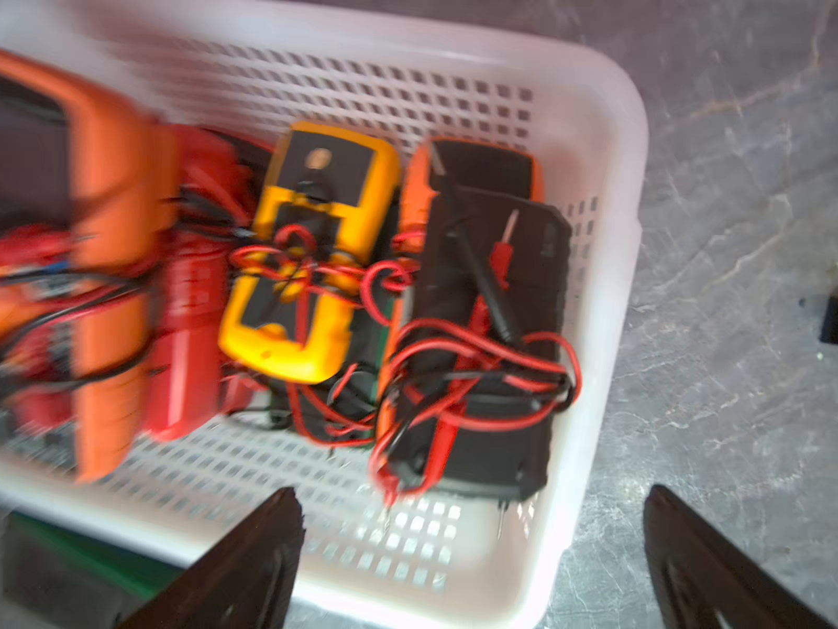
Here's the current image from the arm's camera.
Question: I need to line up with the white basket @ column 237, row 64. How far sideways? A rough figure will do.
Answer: Maybe 12 cm to the left.

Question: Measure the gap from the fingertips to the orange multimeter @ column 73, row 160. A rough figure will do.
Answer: It measures 18 cm.

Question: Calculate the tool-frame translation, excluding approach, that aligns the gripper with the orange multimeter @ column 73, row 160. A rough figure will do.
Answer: You'd move 15 cm to the left and 8 cm up.

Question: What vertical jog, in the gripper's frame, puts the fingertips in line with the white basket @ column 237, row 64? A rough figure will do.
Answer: Nudge it 11 cm up.

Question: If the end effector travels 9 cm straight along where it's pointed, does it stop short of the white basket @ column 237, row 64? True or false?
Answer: True.

